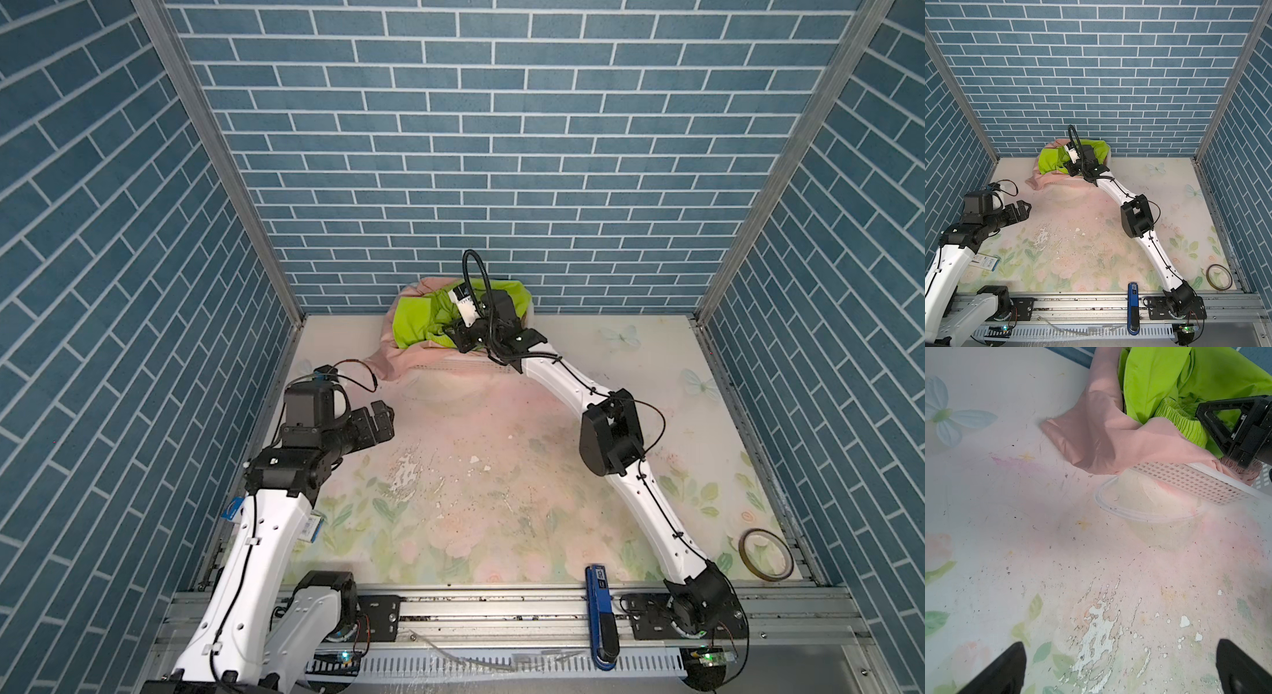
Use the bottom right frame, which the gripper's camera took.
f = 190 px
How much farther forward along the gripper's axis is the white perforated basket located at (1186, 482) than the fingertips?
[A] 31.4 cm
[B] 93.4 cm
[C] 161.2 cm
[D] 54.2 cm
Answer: [A]
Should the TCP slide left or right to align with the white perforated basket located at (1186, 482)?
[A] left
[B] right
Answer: [B]
